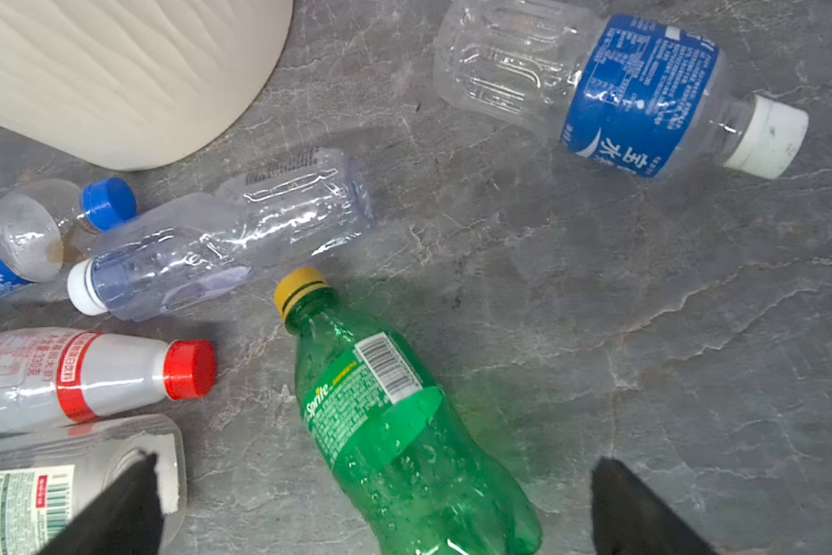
Suppose the image were accidentally flipped horizontally. Would the green bottle seen at (448,512) then show up to the left or right of the blue-labelled bottle seen at (621,85)?
right
For the shortest reach from an image edge to the blue-labelled bottle seen at (621,85), should the arm enter from the left or right edge?
right
With y measured downward from the top of the image, whose center has the lower y number, the green bottle seen at (448,512) or the blue-labelled bottle seen at (621,85)?
the blue-labelled bottle
